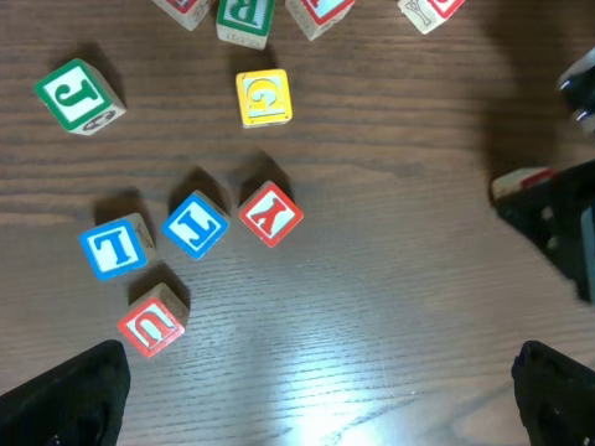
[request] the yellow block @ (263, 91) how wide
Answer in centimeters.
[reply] 2.9 cm.
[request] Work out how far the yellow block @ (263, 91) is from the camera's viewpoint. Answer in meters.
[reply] 0.239 m.
